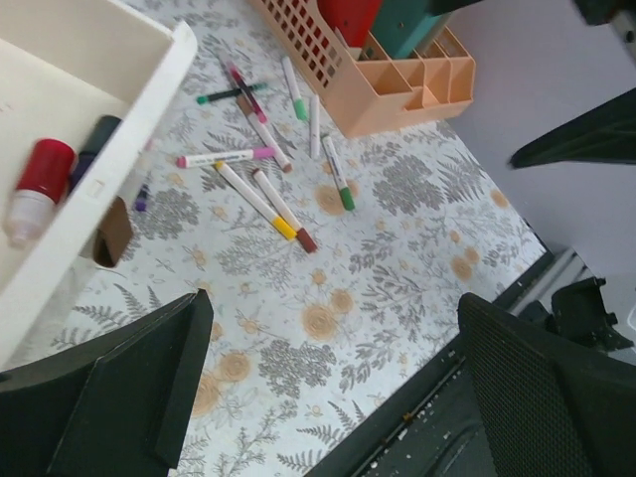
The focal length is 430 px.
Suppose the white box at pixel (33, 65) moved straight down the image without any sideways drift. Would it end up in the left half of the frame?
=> Yes.
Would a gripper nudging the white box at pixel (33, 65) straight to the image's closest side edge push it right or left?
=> Left.
